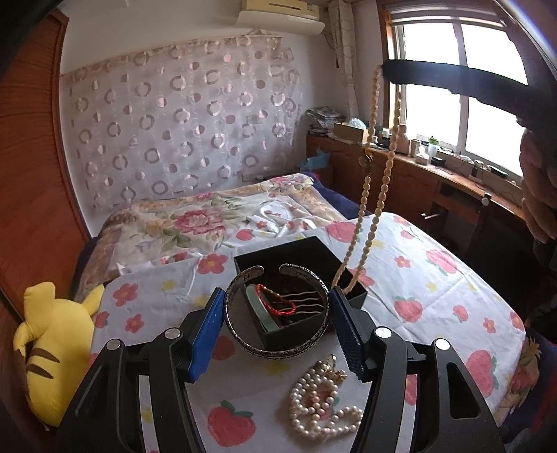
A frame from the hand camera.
camera depth of the floral quilt at <208, 215>: 1.10 meters
the black jewelry box at <348, 279> depth value: 0.26 meters
the spot at pixel <415, 111> depth value: 1.41 meters
real distance the floral quilt at <208, 215> to the spot at pixel <441, 263>: 1.05 meters
extra camera distance the spot at pixel <170, 70> compared to the spot at pixel <441, 263>: 0.93 meters
nearer the camera, the spot at pixel <393, 189> or the spot at pixel <324, 137>: the spot at pixel <393, 189>
